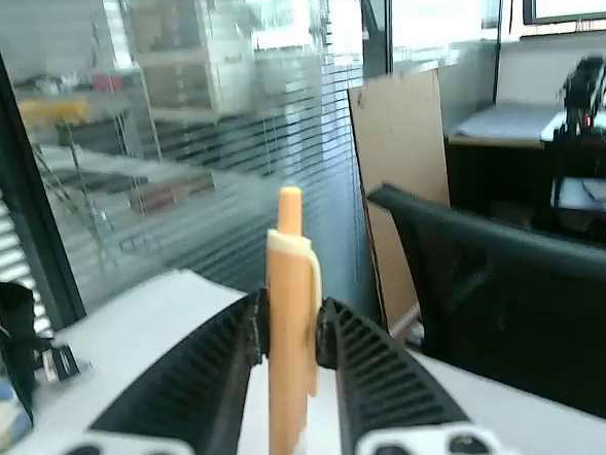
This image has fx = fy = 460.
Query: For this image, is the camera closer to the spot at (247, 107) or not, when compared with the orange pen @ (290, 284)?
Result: No.
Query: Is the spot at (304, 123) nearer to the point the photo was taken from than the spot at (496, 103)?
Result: Yes.
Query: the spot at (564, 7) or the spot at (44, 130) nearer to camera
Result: The nearer one is the spot at (44, 130).
